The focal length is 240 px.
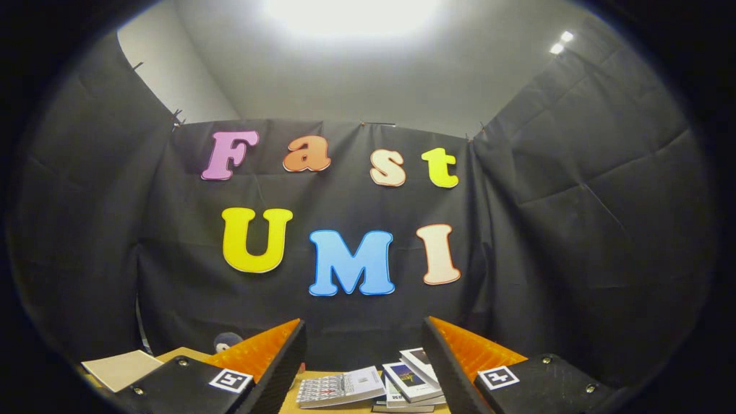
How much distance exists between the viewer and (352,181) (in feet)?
3.490

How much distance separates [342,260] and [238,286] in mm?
454

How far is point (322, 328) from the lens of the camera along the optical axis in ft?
2.595

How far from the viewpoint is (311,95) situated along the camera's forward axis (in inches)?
86.83

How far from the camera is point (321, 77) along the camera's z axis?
78.21 inches

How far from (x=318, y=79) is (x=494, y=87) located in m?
1.781

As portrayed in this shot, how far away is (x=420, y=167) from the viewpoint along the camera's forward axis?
1146 millimetres

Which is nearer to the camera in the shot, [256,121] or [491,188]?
[491,188]

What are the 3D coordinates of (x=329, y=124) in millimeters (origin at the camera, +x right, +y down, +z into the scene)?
(-204, -513, 1200)

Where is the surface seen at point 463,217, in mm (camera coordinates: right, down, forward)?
(441, 50, 1039)

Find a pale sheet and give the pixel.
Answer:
[121, 368]

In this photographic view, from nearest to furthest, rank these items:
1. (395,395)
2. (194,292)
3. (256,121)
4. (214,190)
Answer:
(395,395) < (194,292) < (214,190) < (256,121)

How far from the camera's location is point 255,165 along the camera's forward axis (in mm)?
1037

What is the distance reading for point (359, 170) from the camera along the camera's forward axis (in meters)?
1.092

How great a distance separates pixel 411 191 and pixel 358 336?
2.473 feet

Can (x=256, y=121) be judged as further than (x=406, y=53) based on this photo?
No

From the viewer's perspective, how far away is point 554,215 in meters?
0.595

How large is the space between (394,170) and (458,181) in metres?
0.329
